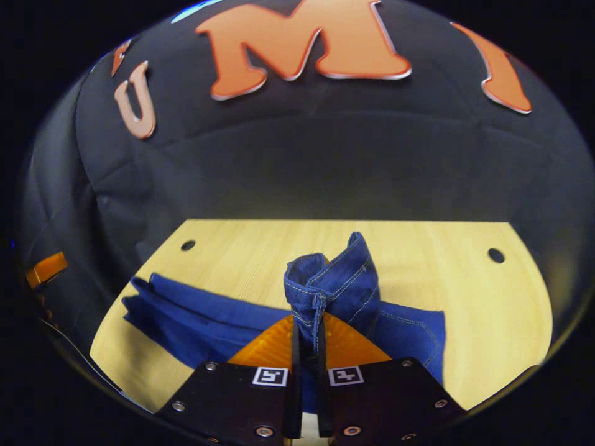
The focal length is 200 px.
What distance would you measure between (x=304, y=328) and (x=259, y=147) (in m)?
0.404

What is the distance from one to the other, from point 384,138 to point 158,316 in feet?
2.086

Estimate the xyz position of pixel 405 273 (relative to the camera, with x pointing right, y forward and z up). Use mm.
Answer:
(225, 363, -120)

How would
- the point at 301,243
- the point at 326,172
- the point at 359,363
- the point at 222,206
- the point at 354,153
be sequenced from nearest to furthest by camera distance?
the point at 359,363 → the point at 354,153 → the point at 326,172 → the point at 301,243 → the point at 222,206

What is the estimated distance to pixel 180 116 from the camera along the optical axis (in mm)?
370

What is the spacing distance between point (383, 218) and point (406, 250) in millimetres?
117

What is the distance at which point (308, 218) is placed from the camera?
0.563 metres

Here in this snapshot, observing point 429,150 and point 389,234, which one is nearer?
point 429,150

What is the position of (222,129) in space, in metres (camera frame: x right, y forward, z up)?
(-0.170, 0.385, 0.241)

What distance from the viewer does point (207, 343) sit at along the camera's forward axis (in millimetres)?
269

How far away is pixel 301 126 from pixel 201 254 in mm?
485

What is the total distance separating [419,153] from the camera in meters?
0.317

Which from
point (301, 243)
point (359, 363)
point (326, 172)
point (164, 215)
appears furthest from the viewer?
point (164, 215)

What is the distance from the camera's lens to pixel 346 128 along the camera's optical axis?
326 mm

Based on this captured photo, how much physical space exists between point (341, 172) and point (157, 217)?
0.802 meters

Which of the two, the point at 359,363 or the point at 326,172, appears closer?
the point at 359,363

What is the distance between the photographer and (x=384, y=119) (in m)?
0.289

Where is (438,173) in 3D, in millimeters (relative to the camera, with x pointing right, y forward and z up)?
(298, 335, 122)

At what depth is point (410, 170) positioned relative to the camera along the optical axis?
13.98 inches

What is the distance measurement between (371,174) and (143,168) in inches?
29.41

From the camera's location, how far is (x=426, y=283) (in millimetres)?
325

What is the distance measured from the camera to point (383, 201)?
0.441 meters
